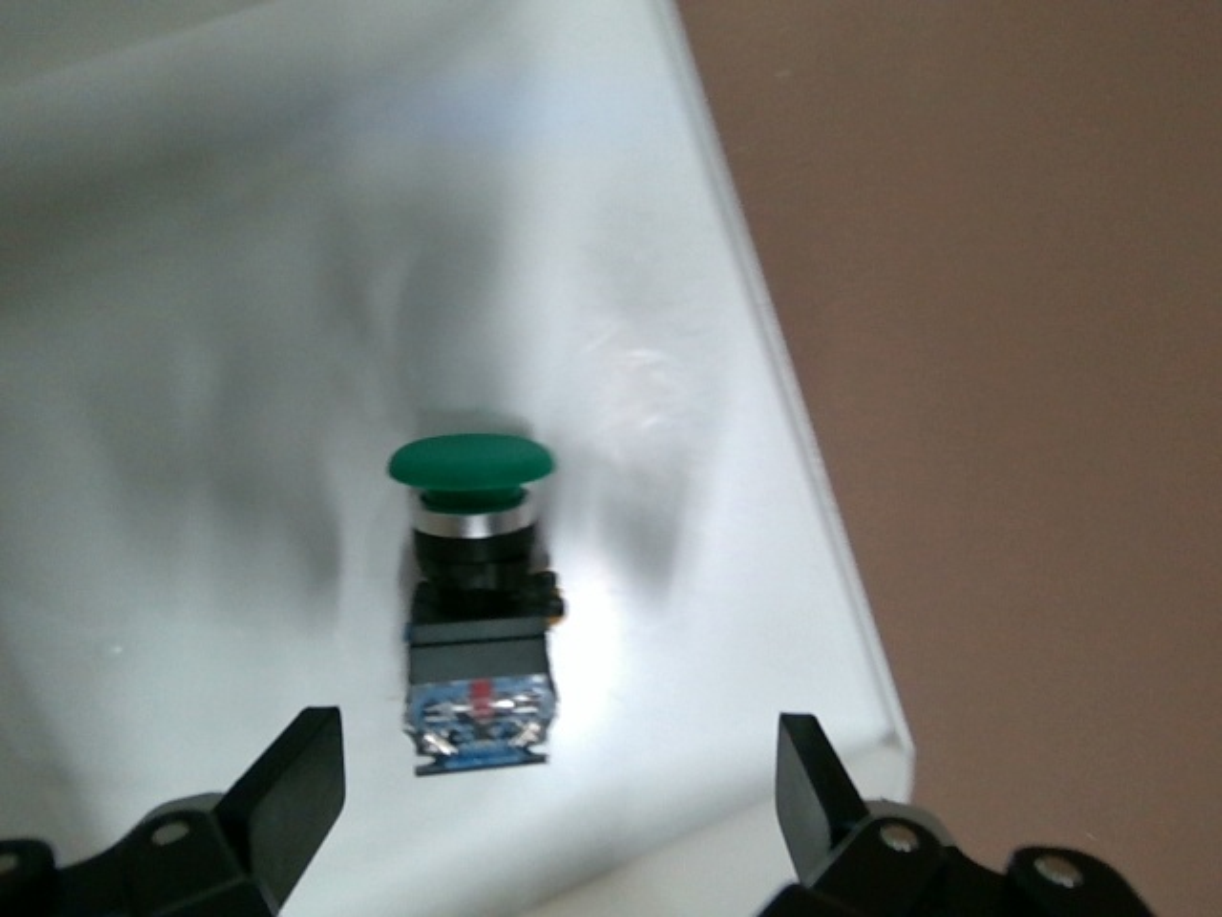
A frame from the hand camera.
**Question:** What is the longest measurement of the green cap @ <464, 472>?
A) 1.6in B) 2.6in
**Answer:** A)

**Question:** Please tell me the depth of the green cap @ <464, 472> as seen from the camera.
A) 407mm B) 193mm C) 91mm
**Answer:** B)

